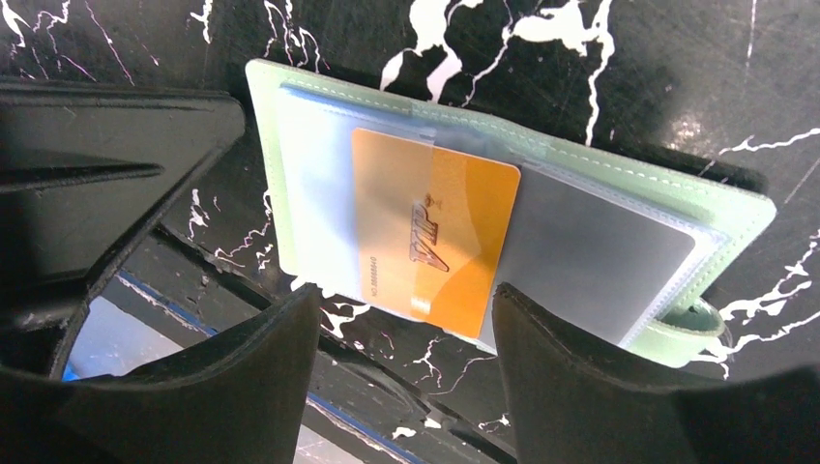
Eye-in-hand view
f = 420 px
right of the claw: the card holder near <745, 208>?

Yes

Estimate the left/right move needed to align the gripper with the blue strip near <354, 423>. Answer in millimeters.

40 millimeters to the left

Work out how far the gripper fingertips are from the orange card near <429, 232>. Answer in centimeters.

2.2 centimeters

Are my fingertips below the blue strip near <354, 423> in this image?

No

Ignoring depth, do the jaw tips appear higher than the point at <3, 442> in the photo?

Yes

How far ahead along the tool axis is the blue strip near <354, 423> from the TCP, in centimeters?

1.2 centimeters

